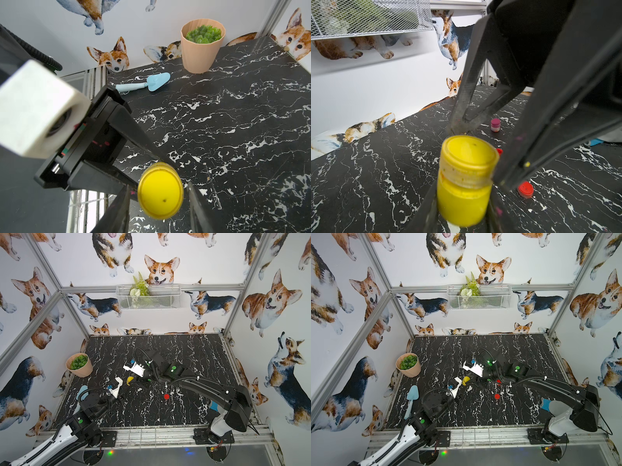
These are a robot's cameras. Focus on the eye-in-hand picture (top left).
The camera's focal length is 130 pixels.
**what depth is the green succulent located at [203, 34] at
Options: 25 cm | 62 cm | 39 cm | 96 cm**
39 cm

**How long is the green succulent located at [203, 34] in actual size?
Options: 10 cm | 47 cm | 22 cm**
10 cm

